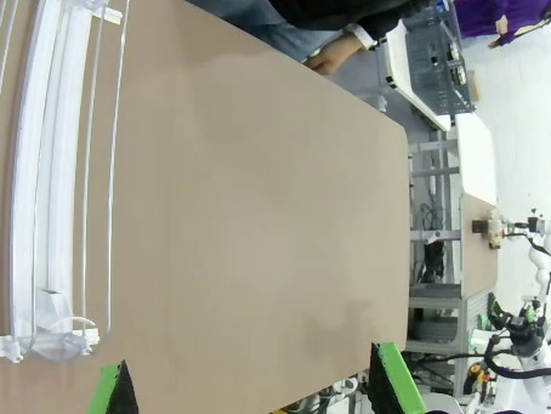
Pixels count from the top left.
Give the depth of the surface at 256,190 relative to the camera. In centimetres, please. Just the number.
64.9

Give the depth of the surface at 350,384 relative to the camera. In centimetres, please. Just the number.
106.9

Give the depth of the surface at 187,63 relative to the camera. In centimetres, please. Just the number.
55.2

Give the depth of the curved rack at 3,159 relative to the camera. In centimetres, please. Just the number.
35.3

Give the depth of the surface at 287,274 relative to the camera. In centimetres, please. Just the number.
69.7

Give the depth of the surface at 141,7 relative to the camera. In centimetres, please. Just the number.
49.3

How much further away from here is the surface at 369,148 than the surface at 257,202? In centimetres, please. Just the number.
32.4

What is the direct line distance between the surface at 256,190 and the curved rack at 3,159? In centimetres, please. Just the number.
37.2

